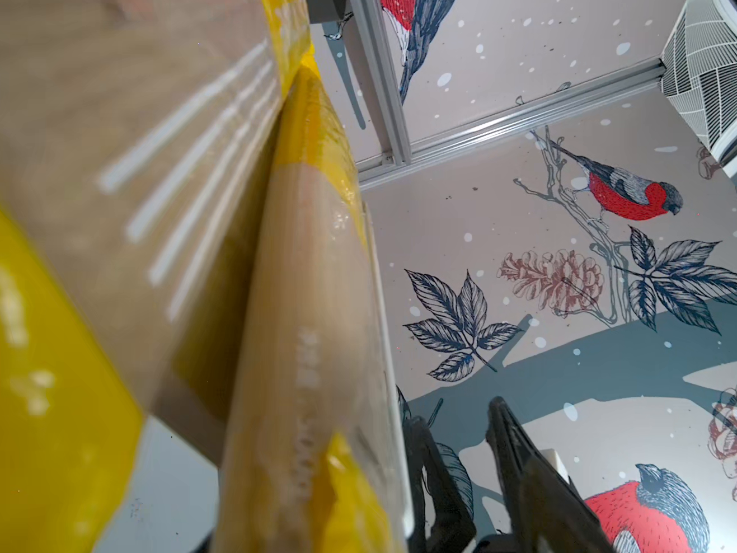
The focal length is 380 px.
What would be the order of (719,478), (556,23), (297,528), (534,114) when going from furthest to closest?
(534,114) → (556,23) → (719,478) → (297,528)

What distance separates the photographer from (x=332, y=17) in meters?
0.335

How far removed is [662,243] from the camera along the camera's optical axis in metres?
0.590

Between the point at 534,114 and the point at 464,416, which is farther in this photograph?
the point at 534,114

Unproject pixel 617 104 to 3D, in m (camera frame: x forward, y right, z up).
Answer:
(0.691, 0.495, 0.318)

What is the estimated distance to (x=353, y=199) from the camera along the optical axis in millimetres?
124

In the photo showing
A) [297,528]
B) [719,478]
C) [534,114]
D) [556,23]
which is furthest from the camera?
[534,114]

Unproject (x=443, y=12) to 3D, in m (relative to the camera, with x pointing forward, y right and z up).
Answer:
(0.529, 0.112, 0.363)

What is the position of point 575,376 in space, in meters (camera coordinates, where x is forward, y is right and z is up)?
(0.573, 0.328, -0.147)

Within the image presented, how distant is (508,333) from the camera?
61.8cm

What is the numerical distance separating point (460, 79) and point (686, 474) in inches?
26.15

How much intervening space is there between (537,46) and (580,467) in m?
0.637

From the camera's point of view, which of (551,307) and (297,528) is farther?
(551,307)

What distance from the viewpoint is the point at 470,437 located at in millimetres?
592

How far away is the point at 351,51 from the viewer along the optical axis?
55.4 centimetres

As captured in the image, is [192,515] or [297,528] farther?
[192,515]

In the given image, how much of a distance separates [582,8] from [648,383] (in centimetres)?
56.2

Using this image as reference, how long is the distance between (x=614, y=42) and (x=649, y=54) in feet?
0.351

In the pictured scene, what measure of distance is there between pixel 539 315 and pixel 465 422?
20.4cm

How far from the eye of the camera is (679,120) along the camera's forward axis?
646 millimetres

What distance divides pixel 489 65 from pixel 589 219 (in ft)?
1.013

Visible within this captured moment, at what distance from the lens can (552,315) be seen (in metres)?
0.607

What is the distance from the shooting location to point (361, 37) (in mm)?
496
